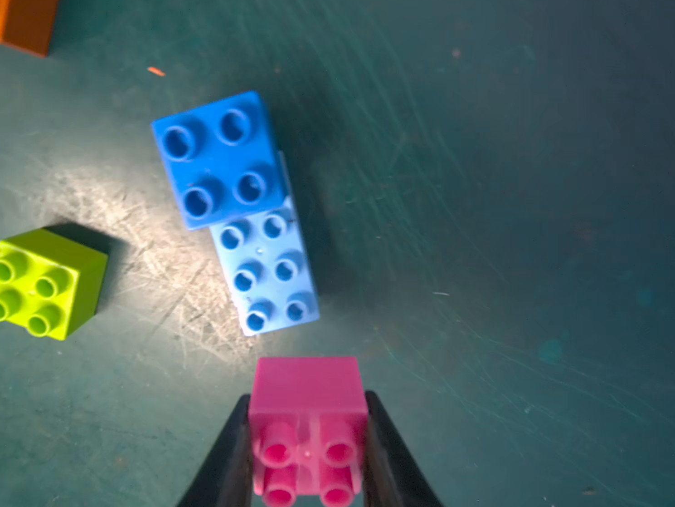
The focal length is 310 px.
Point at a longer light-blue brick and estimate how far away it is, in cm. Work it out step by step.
Pixel: (271, 274)
Edges: (226, 281), (306, 257)
Apparent size = sqrt((306 - 226)**2 + (281 - 257)**2) = 84 px
True size ~ 3.2 cm
Distance = focal length * true size / apparent size = 310 * 3.2 / 84 = 11.8 cm
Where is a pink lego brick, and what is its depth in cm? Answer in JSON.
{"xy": [308, 425], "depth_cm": 7.6}
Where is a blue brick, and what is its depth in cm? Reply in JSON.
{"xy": [216, 158], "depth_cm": 9.0}
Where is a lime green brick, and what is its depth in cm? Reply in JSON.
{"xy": [46, 281], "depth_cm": 12.0}
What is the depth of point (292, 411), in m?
0.075
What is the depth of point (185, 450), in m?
0.165
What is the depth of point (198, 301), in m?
0.144
